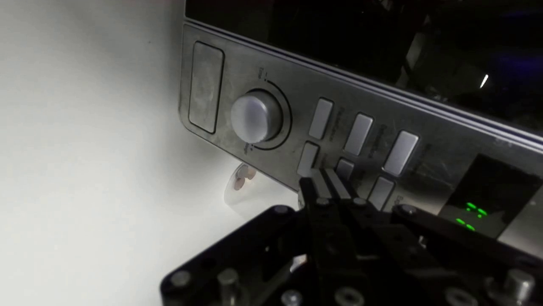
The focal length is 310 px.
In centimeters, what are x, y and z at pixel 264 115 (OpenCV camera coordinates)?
(-0.5, -2.1, 16.6)

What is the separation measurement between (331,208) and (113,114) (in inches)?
5.94

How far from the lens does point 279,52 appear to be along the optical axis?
161mm

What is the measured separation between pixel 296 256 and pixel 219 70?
0.12 metres

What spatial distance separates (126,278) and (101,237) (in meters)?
0.07

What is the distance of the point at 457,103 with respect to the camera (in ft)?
0.40

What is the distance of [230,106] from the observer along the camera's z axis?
0.19 m

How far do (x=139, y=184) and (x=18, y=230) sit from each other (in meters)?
0.08

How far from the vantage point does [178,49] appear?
8.53 inches

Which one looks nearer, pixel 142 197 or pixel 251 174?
pixel 142 197

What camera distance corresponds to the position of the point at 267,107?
16.6 cm

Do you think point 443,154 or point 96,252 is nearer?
point 443,154

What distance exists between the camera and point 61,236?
205mm

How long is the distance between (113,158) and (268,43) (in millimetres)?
132

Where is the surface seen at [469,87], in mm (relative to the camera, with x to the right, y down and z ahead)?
(75, -26, 119)

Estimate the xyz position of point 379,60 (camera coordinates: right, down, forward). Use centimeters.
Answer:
(4.6, -4.1, 13.5)

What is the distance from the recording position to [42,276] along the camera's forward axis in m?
0.21

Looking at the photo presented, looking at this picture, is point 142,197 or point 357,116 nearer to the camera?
point 357,116

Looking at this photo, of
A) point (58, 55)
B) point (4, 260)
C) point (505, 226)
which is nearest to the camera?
point (505, 226)

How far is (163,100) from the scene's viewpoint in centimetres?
22.6

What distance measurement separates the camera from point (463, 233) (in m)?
0.11

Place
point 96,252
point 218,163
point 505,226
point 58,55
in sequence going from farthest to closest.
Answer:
1. point 218,163
2. point 96,252
3. point 58,55
4. point 505,226
